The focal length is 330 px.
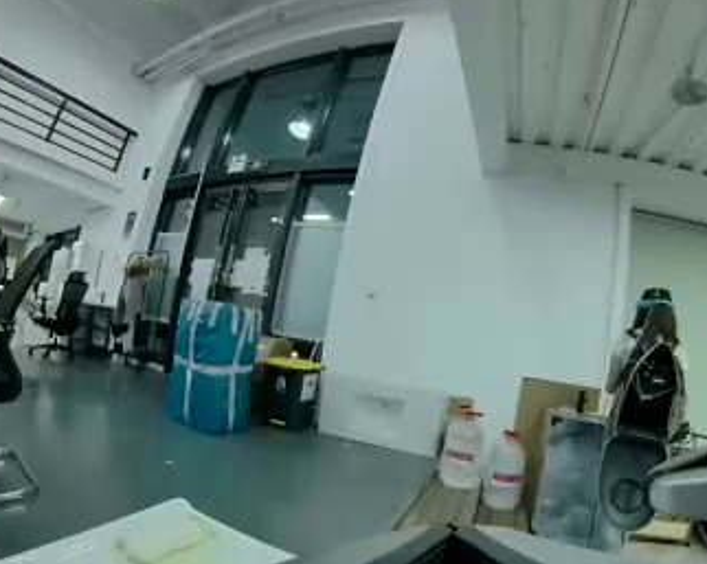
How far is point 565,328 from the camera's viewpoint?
2.195 meters

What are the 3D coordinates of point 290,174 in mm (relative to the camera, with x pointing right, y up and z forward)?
(-761, 1280, 4155)

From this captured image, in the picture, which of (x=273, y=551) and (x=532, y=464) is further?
(x=532, y=464)

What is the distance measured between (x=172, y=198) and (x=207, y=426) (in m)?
4.255

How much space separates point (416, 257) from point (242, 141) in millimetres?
3517

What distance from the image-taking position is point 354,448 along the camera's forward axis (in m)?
2.341

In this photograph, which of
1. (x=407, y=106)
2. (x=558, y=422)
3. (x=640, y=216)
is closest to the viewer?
(x=558, y=422)

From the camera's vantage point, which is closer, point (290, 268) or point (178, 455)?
point (178, 455)

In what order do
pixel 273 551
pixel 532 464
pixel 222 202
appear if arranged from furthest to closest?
pixel 222 202 → pixel 532 464 → pixel 273 551

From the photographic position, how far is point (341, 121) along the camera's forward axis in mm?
4246

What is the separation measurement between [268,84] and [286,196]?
231.1 centimetres

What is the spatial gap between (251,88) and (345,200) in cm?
300.7

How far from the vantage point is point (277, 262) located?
396.8 cm

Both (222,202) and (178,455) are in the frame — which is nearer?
(178,455)

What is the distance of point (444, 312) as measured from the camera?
2656mm

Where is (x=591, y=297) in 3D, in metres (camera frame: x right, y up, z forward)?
(1.822, -0.040, 2.160)

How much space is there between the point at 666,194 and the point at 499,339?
1.896m

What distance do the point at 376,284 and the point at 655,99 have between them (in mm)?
2551

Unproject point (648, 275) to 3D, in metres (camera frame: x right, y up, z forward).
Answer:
(2.381, 0.191, 2.080)

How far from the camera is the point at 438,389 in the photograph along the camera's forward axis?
252.5cm

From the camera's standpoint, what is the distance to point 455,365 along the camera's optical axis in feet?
8.239

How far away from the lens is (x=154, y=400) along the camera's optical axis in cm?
289.6

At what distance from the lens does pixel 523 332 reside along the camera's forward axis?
2.333m
